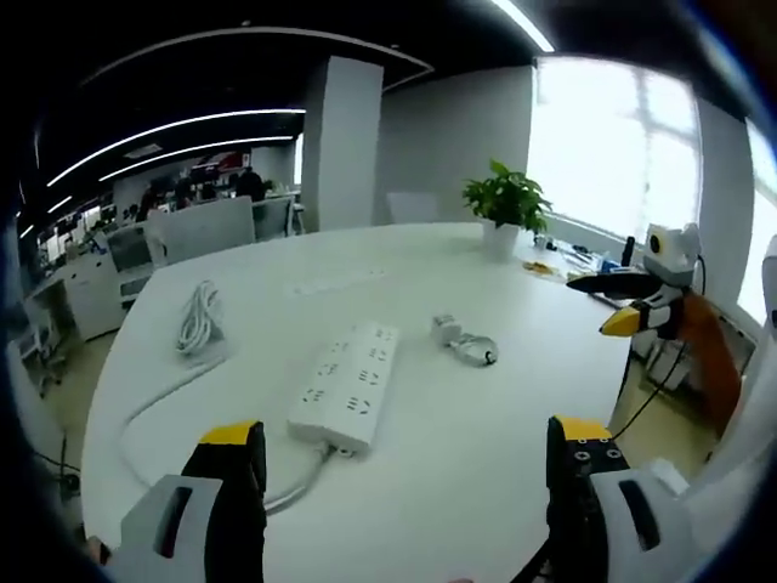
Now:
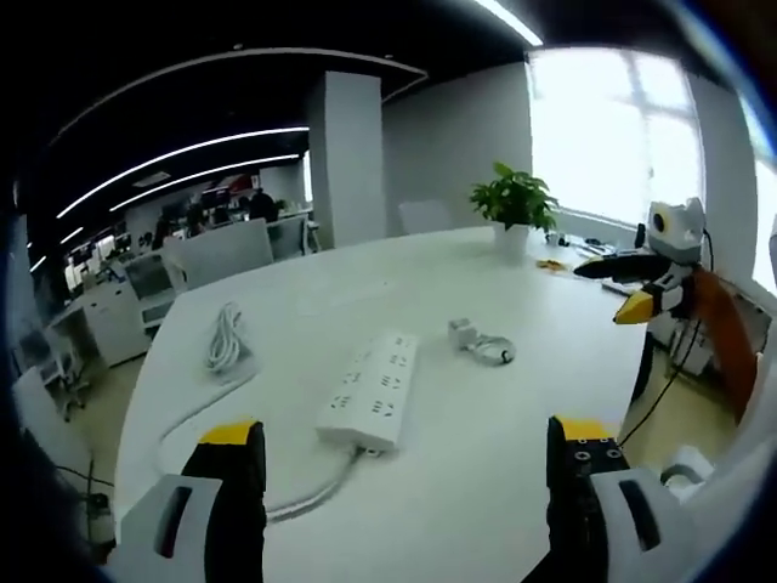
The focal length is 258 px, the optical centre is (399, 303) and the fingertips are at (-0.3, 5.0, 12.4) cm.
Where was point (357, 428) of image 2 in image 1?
[330, 426]
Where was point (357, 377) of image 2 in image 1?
[333, 369]
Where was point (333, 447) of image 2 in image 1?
[304, 444]
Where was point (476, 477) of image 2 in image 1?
[454, 482]
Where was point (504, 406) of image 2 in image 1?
[485, 408]
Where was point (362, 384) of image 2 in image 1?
[338, 378]
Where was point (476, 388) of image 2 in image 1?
[457, 387]
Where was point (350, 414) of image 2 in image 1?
[323, 410]
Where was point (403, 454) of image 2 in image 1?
[377, 454]
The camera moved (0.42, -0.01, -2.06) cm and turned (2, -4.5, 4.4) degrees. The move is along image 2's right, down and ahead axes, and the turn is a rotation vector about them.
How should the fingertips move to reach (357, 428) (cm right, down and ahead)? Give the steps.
Same point in image 1: (330, 426)
Lens distortion: too large to triangulate
Depth by eye ≈ 24.0 cm
Right of the camera ≈ -4.3 cm
Down from the camera ≈ 12.8 cm
From the fingertips = (right, down, depth) - fingertips = (-4.3, 12.8, 24.0) - (-0.3, 5.0, 12.4) = (-4.0, 7.8, 11.6) cm
Would closing now pinch that exact spot? no
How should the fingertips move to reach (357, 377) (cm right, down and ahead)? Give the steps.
Same point in image 1: (333, 369)
Lens distortion: small
Corrected for the turn = (333, 369) rotated by (-2, 4.5, -4.4) degrees = (359, 382)
Parallax in y = 382 - 377 = 5 px, too small to triangulate
Depth by eye ≈ 31.8 cm
Right of the camera ≈ -5.3 cm
Down from the camera ≈ 9.4 cm
From the fingertips = (right, down, depth) - fingertips = (-5.3, 9.4, 31.8) - (-0.3, 5.0, 12.4) = (-5.0, 4.4, 19.4) cm
Would closing now pinch that exact spot? no
